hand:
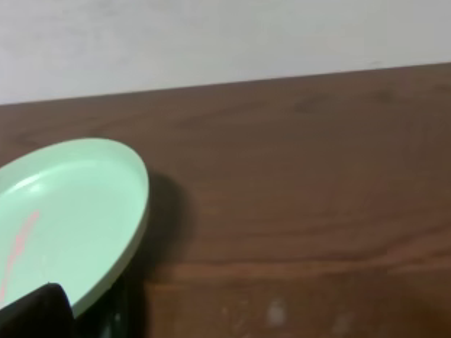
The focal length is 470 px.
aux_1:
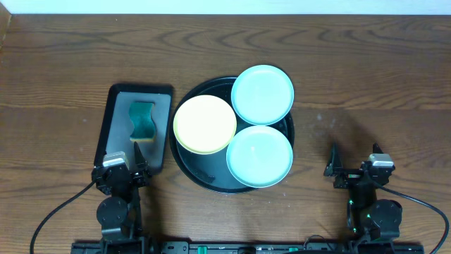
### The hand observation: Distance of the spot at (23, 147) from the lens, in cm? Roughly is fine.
around 55 cm

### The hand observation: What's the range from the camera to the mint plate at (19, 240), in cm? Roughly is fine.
around 39 cm

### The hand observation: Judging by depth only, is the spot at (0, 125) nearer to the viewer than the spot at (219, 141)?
no

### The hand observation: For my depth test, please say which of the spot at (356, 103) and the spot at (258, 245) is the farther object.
the spot at (356, 103)

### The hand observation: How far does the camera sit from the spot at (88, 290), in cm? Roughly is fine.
around 30 cm

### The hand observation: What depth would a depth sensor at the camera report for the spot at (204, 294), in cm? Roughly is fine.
around 33 cm

